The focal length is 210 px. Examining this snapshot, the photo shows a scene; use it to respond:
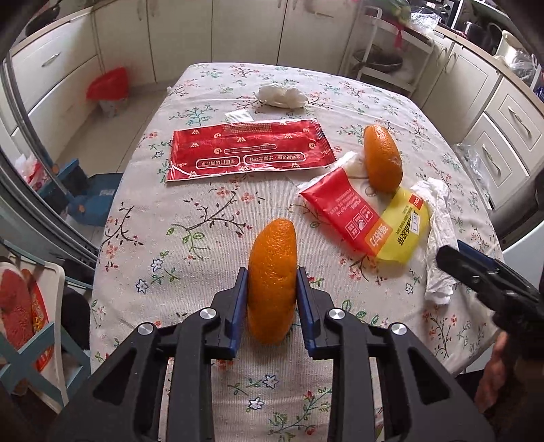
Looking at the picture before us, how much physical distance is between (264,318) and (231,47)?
124.8 centimetres

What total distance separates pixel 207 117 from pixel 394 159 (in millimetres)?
201

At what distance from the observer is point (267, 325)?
101mm

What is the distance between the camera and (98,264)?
11.5cm

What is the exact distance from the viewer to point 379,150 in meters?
0.17

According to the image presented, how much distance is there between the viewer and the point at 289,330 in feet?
0.38

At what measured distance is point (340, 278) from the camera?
0.14 m

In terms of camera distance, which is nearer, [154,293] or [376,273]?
[154,293]

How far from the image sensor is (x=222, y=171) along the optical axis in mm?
170

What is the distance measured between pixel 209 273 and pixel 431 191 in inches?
9.29

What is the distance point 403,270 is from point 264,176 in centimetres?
14.3

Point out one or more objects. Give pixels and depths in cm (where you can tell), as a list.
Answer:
- orange peel (272, 282): 10.3 cm
- red-lined bin (108, 90)
- floral worktop (204, 238): 14.0 cm

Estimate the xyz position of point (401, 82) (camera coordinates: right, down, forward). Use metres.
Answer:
(0.680, -0.720, 0.750)

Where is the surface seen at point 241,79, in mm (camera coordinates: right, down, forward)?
(-45, -219, 268)

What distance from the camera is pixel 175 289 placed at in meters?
0.12

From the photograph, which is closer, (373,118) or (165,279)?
(165,279)

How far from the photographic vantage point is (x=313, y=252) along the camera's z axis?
14.6 cm

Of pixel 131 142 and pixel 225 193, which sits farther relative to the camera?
pixel 131 142
